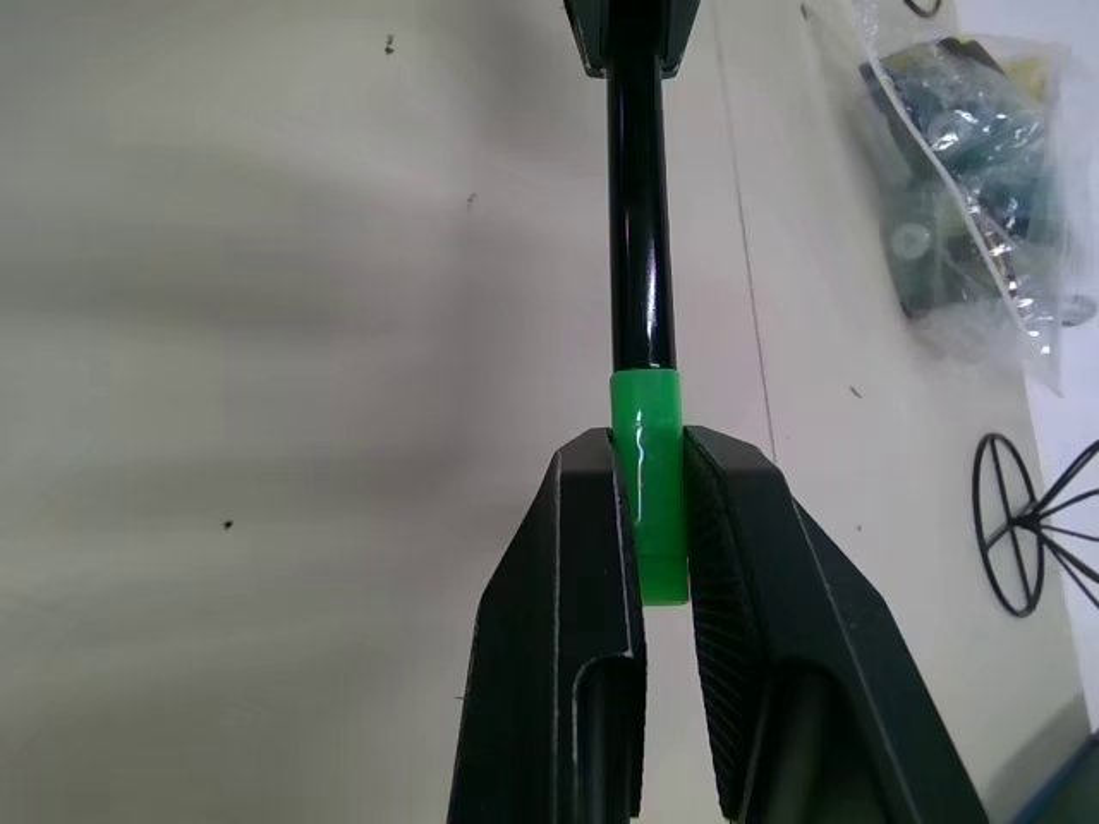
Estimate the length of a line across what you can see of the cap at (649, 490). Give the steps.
True size ≈ 3.3 cm
Edge pixels: (645, 370), (653, 605)
Apparent size = √((653 - 645)² + (605 - 370)²) = 235 px
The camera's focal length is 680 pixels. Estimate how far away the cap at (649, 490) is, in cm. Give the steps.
Depth = focal length · true size / apparent size = 680 · 3.3 / 235 = 9.5 cm
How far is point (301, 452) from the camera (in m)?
0.167
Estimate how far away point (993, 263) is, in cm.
44.8
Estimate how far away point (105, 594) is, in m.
0.135
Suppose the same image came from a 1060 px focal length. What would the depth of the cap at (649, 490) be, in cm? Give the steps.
Depth = focal length · true size / apparent size = 1060 · 3.3 / 235 = 14.9 cm
